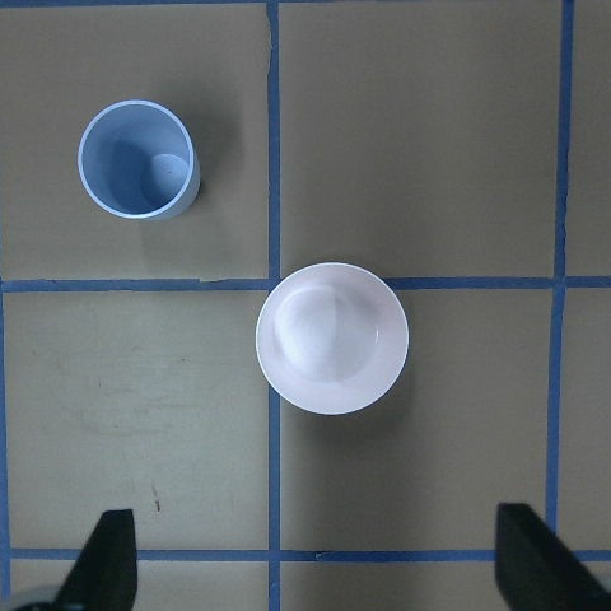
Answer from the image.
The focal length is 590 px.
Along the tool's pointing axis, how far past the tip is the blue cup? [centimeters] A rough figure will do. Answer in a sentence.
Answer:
That'd be 35 cm.
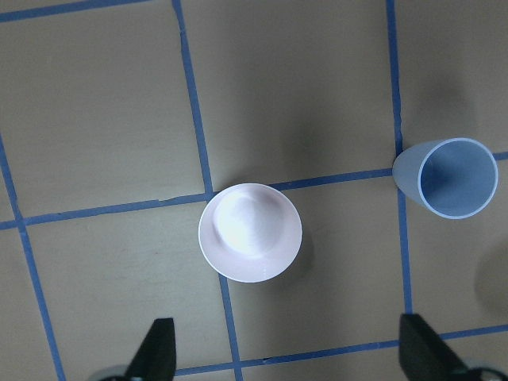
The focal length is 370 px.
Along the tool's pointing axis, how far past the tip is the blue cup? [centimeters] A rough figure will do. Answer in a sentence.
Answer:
That'd be 28 cm.
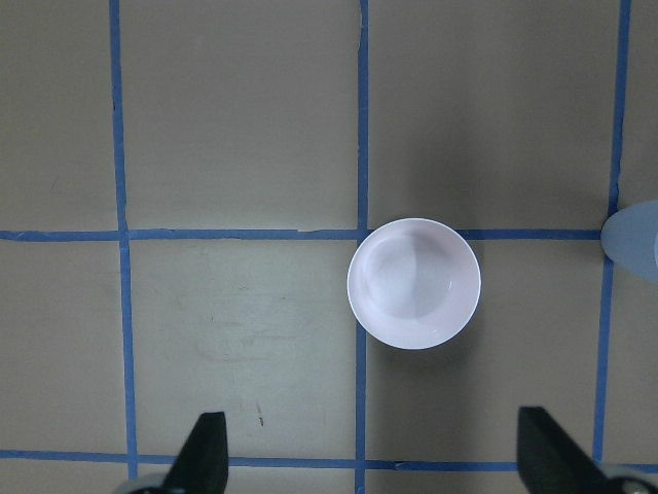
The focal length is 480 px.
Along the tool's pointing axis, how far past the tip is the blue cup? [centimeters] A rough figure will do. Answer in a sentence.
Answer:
That'd be 25 cm.
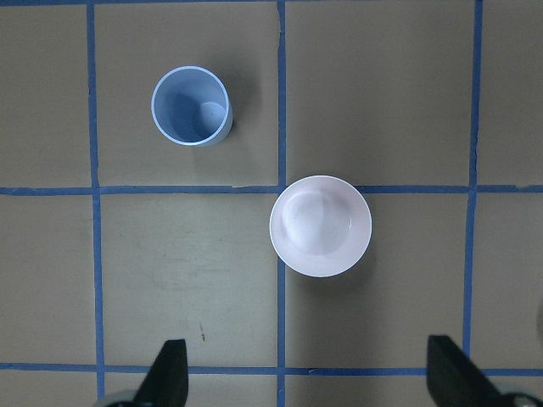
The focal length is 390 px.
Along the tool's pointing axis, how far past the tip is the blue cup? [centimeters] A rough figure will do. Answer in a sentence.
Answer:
That'd be 34 cm.
